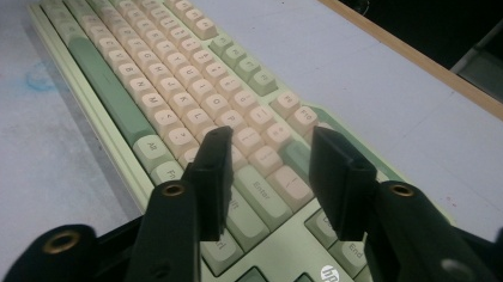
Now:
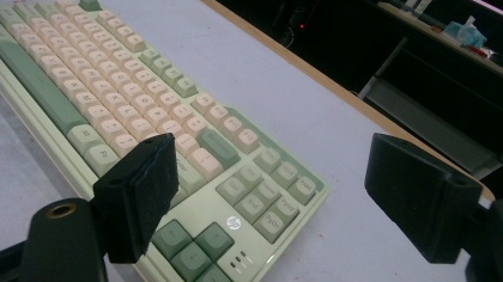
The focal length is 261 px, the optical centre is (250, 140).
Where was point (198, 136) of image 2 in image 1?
[281, 150]
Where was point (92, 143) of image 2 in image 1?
[159, 160]
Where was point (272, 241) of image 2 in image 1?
out of view
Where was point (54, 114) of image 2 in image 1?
[120, 121]
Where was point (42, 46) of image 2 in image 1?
[110, 39]
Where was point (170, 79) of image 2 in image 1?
[245, 72]
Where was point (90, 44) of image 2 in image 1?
[157, 33]
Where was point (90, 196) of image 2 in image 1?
hidden
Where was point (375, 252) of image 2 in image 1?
out of view
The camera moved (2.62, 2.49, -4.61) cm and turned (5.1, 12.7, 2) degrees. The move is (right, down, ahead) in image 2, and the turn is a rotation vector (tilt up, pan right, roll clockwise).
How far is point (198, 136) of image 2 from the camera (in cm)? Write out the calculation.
Same point in image 1: (281, 150)
Lens distortion: small
Without the rotation = (281, 150) rotated by (-5.1, -12.7, -2) degrees = (224, 173)
Parallax in y = 173 - 136 = 37 px
Pixels from centre = 173 - 140 = 33 px
Depth = (focal length * move down - pixels from centre * move ahead) / parallax = (261 * 2.49 - 33 * (-4.61)) / 37 = (649.89 - (-152.13)) / 37 = 802.02 / 37 = 21.7 cm
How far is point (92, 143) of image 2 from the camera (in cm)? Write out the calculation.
Same point in image 1: (159, 160)
Lens distortion: small
Without the rotation = (159, 160) rotated by (-5.1, -12.7, -2) degrees = (87, 192)
Parallax in y = 192 - 143 = 49 px
Pixels from centre = 192 - 140 = 52 px
Depth = (focal length * move down - pixels from centre * move ahead) / parallax = (261 * 2.49 - 52 * (-4.61)) / 49 = (649.89 - (-239.72)) / 49 = 889.61 / 49 = 18.2 cm
